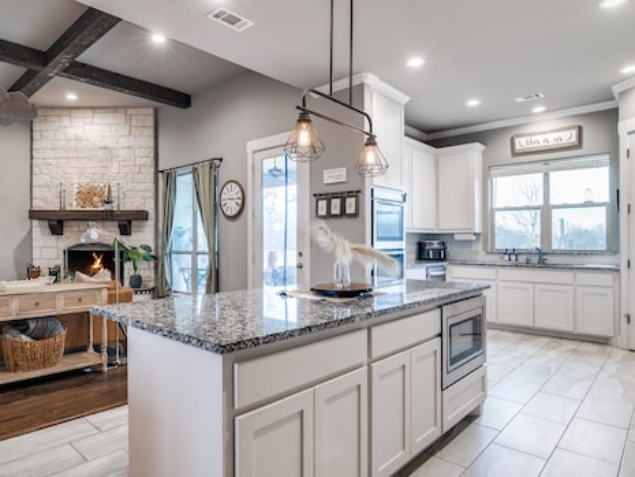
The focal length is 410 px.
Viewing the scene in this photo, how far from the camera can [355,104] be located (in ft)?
13.1

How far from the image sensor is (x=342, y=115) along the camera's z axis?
4.06m

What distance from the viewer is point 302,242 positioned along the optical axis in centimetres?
430

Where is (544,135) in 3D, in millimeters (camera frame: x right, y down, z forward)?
(2865, -1307, 5602)

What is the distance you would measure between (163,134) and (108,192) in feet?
3.89

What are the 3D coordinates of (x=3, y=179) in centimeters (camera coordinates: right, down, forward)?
(-463, -87, 564)

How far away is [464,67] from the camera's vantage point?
13.0 feet

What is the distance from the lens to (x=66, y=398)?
9.52 ft

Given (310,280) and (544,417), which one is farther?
(310,280)

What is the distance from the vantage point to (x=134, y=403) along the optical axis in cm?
156

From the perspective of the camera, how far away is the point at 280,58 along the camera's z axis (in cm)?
353

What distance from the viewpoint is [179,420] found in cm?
136

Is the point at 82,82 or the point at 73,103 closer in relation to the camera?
the point at 82,82

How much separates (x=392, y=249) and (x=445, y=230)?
1.92 m

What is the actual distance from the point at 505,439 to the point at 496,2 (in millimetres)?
2780

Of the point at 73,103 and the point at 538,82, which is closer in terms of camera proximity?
the point at 538,82

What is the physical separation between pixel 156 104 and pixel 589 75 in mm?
5304

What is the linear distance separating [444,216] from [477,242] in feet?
2.08

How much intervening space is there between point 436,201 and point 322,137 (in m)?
2.50

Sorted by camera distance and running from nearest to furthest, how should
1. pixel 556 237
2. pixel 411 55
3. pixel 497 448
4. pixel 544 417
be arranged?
1. pixel 497 448
2. pixel 544 417
3. pixel 411 55
4. pixel 556 237

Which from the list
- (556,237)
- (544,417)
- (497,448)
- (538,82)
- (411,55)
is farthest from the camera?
(556,237)

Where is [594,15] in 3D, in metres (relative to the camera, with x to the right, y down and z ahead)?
(1.94, -1.58, 3.15)

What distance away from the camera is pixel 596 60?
3961 millimetres
